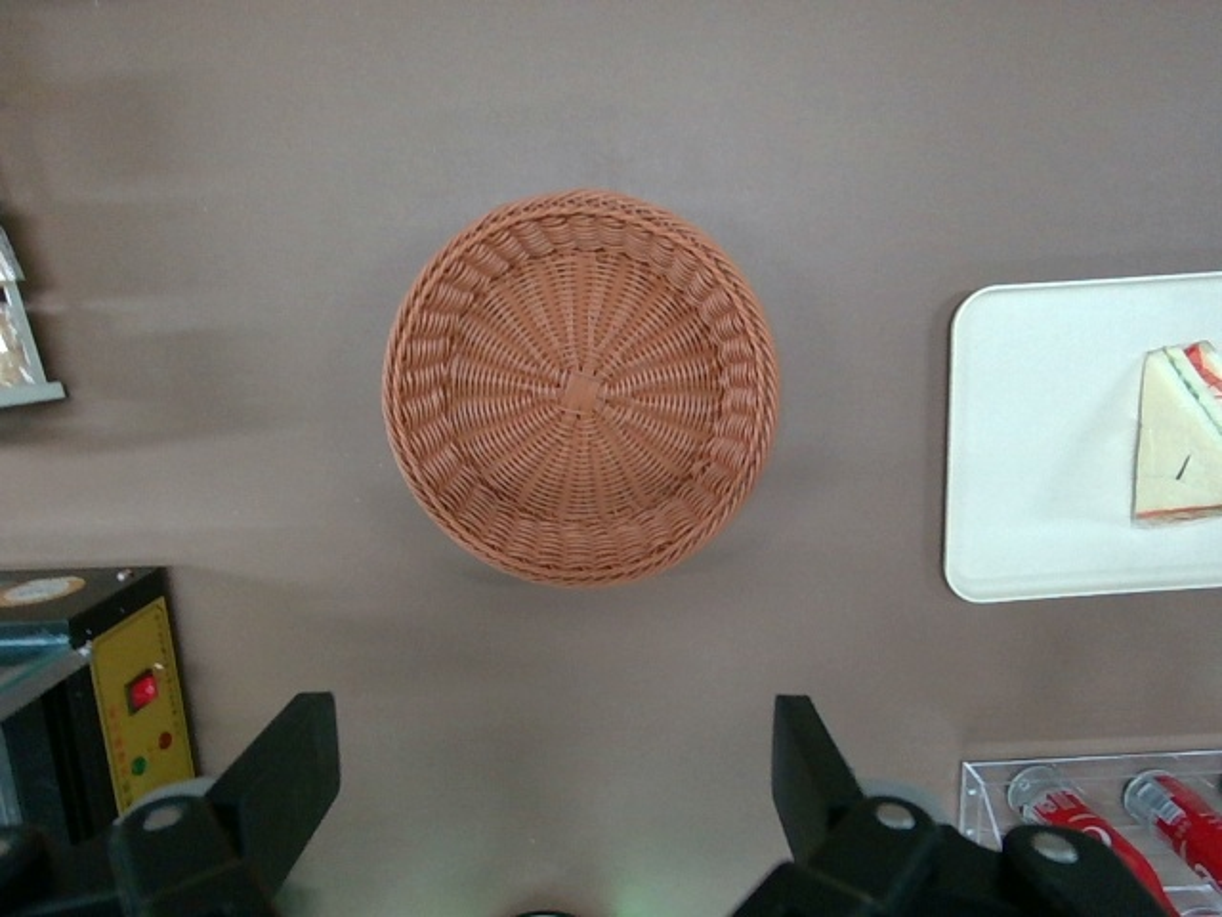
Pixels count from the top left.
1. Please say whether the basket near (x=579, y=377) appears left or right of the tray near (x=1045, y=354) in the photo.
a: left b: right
a: left
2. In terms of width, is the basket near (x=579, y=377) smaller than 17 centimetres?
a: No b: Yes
a: No
